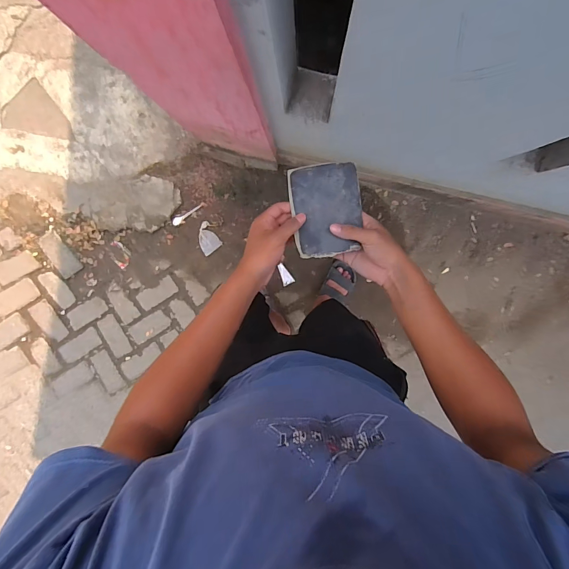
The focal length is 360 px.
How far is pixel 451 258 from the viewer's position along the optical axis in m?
1.492

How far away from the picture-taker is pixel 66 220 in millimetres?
1540

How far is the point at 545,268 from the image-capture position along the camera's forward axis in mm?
1479

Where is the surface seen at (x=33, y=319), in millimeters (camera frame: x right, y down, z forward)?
(-1128, 155, 1624)

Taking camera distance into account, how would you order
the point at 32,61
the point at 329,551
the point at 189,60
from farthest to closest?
the point at 32,61
the point at 189,60
the point at 329,551

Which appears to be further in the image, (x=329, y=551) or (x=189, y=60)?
(x=189, y=60)

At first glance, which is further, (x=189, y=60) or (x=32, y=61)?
(x=32, y=61)

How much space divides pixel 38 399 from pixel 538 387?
225.4cm

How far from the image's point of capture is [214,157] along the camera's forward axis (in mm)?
1419

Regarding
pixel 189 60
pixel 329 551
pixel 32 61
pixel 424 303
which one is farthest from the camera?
pixel 32 61

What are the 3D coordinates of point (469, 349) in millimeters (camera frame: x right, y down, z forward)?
(246, 86, 480)

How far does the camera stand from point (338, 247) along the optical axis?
21.90 inches

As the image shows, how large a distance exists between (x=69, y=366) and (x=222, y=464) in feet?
5.416

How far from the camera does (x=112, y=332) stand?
1630 millimetres

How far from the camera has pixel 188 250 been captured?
5.057ft

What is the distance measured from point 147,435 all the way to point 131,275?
4.256 ft

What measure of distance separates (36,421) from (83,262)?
791 millimetres

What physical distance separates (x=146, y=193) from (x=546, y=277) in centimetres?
169.2

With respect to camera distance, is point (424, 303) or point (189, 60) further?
point (189, 60)

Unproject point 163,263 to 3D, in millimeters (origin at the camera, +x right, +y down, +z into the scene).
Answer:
(-529, -95, 1568)

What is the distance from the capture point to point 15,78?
1.403m

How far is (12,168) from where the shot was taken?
1.513m

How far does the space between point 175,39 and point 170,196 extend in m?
1.017
